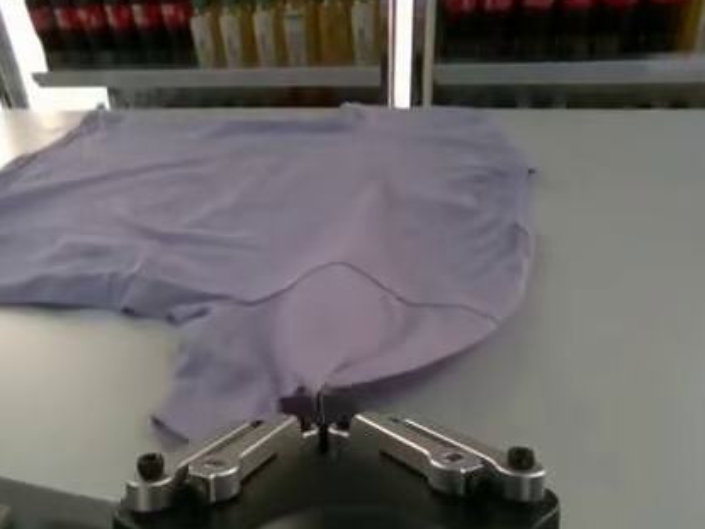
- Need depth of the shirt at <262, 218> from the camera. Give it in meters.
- 0.482 m
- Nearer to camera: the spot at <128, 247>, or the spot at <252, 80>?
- The spot at <128, 247>
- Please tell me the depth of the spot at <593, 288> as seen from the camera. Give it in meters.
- 0.391 m
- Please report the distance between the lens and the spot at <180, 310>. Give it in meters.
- 0.368 m
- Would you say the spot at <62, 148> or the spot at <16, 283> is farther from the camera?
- The spot at <62, 148>
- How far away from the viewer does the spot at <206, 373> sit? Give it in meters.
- 0.310 m
